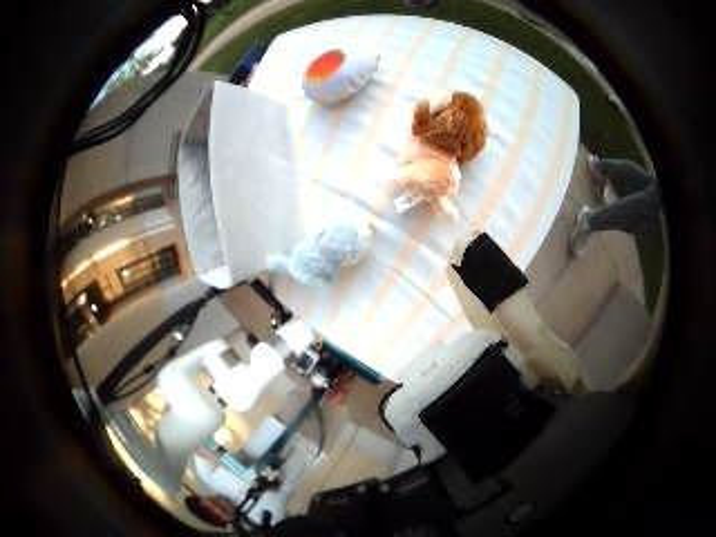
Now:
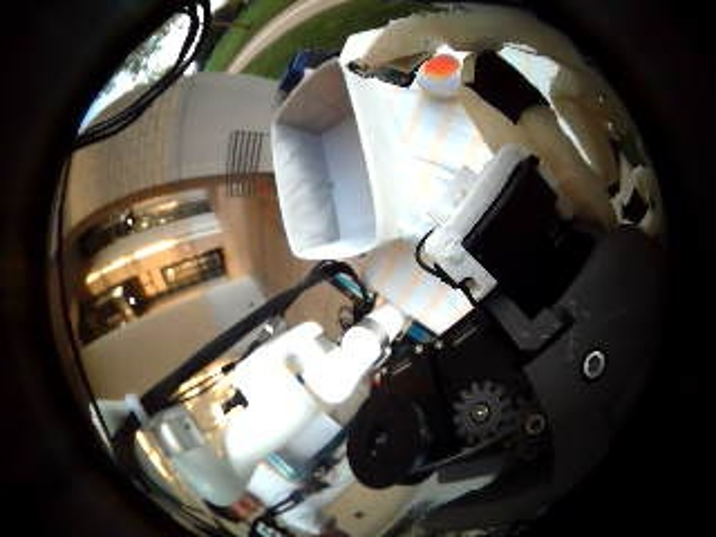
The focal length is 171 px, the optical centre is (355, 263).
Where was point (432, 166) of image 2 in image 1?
[316, 185]
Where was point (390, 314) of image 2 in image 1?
[300, 331]
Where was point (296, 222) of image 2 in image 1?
[199, 243]
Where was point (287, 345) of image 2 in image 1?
[197, 357]
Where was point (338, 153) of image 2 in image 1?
hidden
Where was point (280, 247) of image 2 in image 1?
hidden
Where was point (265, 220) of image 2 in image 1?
hidden
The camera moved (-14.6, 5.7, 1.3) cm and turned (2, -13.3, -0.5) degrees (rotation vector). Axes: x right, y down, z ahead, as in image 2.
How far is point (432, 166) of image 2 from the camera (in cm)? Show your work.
Same point in image 1: (316, 185)
Lens distortion: too large to triangulate
Estimated depth ≈ 27.7 cm
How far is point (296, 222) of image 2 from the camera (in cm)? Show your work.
Same point in image 1: (199, 243)
Lens distortion: too large to triangulate
Estimated depth ≈ 37.0 cm
